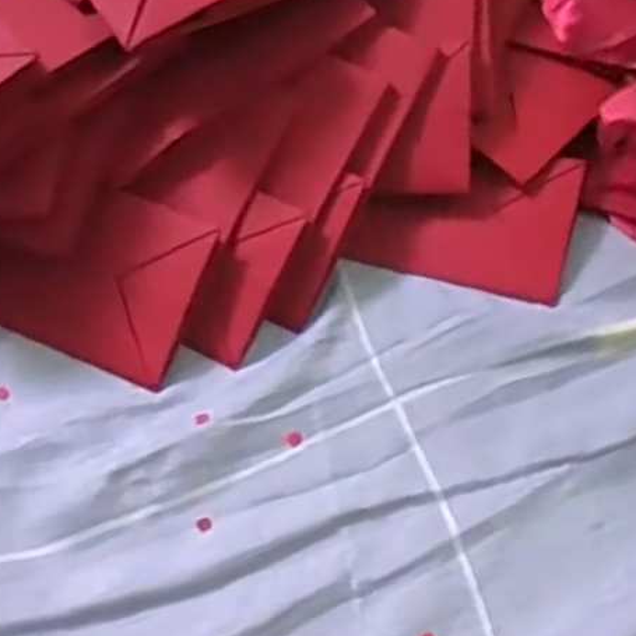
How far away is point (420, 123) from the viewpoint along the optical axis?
16.56 inches

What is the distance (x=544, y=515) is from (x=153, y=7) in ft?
0.82

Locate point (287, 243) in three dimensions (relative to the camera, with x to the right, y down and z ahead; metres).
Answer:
(-0.013, -0.031, 0.409)

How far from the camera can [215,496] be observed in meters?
0.37

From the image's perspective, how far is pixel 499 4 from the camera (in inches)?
17.64

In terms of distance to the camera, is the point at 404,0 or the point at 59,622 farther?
the point at 404,0

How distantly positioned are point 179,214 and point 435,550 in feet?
0.56

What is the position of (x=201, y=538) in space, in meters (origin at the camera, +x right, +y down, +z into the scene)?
(-0.042, 0.080, 0.364)

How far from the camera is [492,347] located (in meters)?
0.39

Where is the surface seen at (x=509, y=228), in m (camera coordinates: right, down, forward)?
(0.083, -0.039, 0.418)

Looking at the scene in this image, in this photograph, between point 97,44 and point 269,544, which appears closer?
point 269,544

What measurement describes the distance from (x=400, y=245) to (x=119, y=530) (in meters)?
0.16

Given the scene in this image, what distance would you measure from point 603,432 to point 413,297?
0.318 feet

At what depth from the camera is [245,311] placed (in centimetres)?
40.6

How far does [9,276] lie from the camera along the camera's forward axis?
416mm

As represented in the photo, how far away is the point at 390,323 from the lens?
40.6cm

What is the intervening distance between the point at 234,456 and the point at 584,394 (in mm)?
137

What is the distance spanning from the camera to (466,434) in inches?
14.83

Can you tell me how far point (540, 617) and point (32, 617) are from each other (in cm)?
17.5

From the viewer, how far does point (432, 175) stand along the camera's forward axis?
1.367ft

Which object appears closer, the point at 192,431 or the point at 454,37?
the point at 192,431
